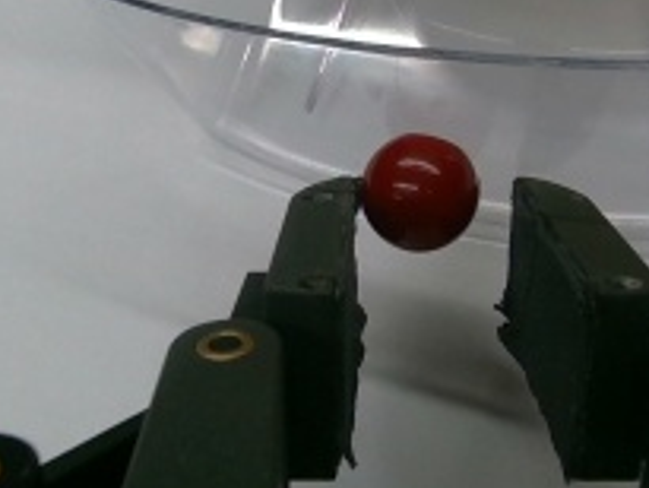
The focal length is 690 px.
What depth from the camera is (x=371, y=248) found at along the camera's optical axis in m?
0.137

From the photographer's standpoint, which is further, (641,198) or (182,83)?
(182,83)

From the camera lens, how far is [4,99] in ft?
0.627

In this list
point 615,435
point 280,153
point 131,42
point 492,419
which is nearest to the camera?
point 615,435

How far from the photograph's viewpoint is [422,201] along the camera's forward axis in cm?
9.6

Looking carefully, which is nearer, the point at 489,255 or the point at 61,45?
the point at 489,255

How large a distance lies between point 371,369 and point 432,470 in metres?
0.021

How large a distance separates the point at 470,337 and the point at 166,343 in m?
0.059

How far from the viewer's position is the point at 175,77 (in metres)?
0.178

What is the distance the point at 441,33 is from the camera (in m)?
0.169

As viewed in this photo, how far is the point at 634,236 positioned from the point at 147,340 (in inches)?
3.82

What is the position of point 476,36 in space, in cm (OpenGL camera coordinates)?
(3.8, 5.2, -16.6)

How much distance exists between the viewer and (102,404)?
0.135m

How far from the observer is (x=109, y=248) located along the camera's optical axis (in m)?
0.155

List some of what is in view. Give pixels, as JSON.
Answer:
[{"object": "clear drawer", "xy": [533, 115]}]

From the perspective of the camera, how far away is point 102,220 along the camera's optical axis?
160 mm

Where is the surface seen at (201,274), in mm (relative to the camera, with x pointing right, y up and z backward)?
(-25, -6, -146)

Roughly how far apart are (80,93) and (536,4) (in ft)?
0.398
